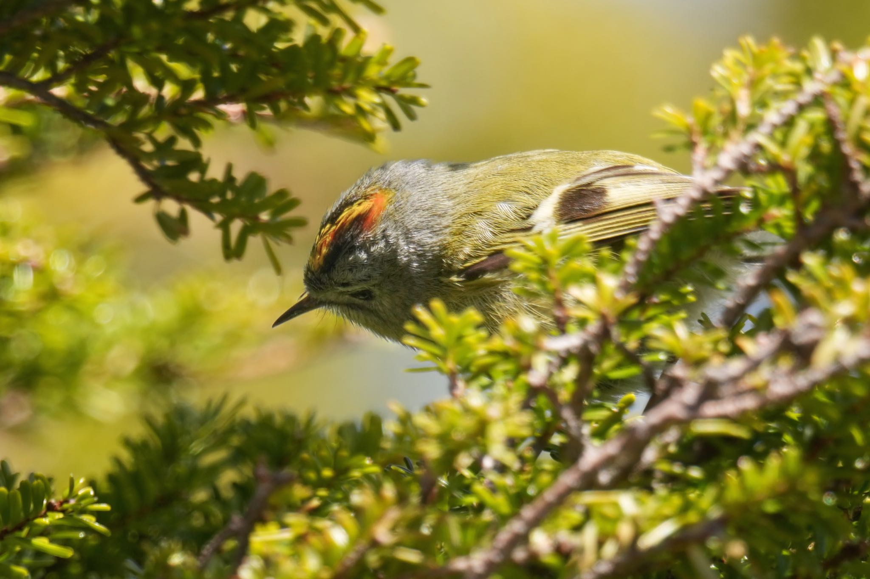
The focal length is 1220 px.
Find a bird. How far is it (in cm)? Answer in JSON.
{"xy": [468, 229], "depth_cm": 21.9}
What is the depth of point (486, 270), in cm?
20.9
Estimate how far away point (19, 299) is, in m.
0.177
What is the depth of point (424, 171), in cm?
23.6
